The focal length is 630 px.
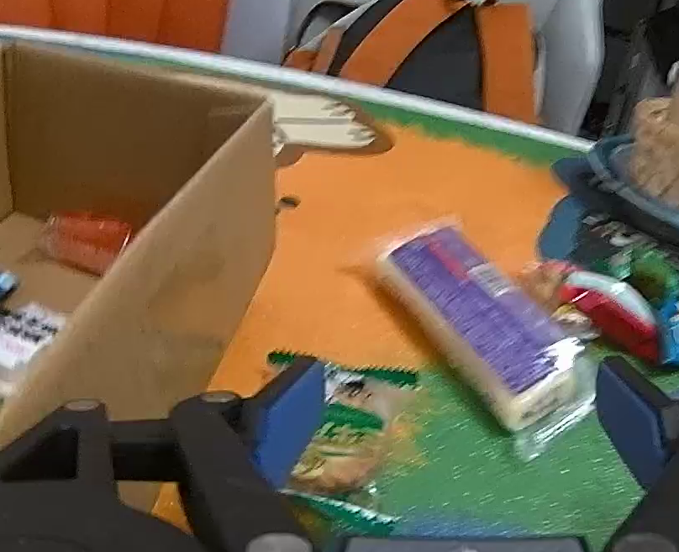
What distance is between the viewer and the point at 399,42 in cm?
78.9

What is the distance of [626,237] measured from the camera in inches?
16.18

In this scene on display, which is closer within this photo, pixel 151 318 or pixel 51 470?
pixel 51 470

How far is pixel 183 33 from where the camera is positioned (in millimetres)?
1046

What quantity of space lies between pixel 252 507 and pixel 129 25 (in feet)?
3.81

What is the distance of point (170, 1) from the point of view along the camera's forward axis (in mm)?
1029

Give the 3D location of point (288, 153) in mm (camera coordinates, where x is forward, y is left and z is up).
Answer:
(449, 38, 88)

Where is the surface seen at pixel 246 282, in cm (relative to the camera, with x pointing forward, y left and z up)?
(26.0, 3.9, -0.3)

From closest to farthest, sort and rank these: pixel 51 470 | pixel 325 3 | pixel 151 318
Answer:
pixel 51 470
pixel 151 318
pixel 325 3

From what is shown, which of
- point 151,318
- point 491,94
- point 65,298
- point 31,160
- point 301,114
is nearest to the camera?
point 151,318

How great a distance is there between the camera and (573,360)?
0.869 feet

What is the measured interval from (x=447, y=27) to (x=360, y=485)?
726mm

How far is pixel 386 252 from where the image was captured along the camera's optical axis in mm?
323

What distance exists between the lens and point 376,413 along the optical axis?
0.761 ft

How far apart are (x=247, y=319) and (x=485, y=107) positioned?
0.55 metres

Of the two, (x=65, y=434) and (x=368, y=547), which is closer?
(x=368, y=547)

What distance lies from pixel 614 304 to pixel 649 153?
6.94 inches

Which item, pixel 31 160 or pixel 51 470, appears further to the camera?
pixel 31 160

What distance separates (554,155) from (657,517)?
0.49 meters

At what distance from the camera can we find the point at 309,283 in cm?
33.0

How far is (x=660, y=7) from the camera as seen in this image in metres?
2.77

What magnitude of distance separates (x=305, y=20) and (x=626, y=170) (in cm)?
59.3

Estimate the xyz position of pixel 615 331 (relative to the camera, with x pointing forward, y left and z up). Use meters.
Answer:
(0.304, -0.143, -0.031)
